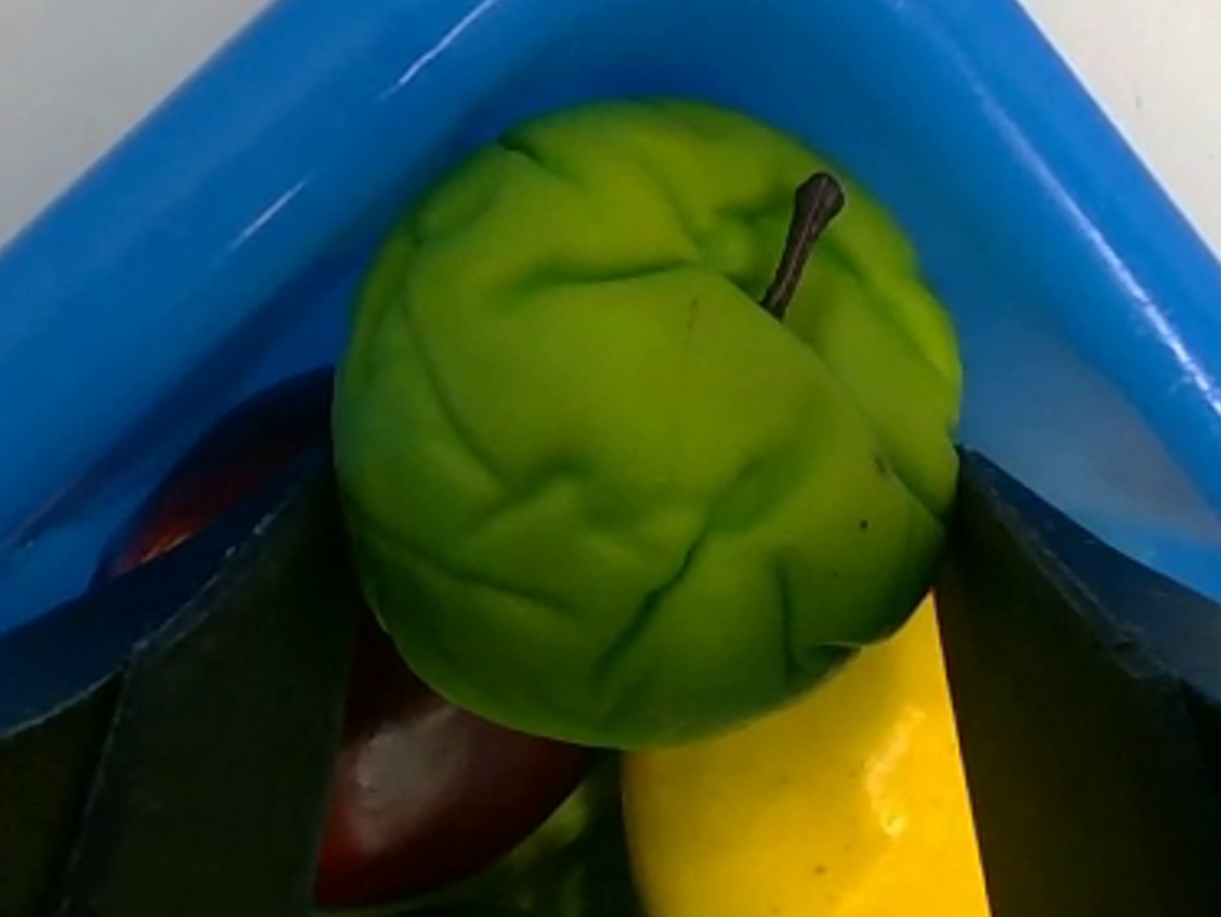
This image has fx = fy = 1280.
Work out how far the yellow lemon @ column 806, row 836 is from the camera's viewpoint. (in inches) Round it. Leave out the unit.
6

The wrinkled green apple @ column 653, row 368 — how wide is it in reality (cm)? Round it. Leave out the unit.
6

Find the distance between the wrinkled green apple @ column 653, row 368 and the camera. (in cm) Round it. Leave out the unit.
11

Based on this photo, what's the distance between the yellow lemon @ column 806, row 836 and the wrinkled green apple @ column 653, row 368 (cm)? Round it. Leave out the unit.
8

